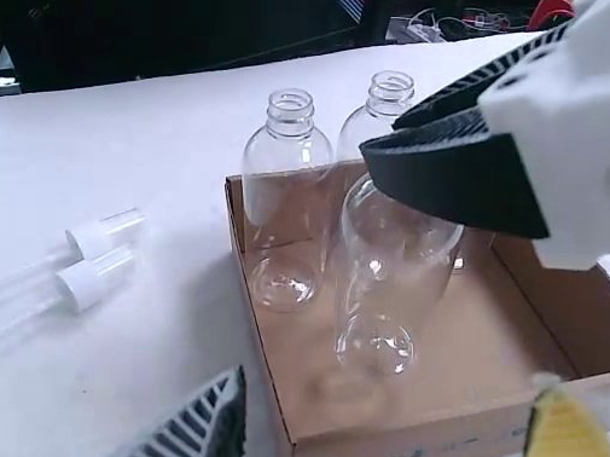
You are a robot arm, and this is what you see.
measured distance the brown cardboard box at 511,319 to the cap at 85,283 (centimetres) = 26.8
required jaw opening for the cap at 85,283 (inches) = 1.0
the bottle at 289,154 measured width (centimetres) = 4.6
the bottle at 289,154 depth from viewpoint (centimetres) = 26.7
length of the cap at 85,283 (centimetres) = 4.9
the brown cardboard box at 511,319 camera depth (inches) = 13.6
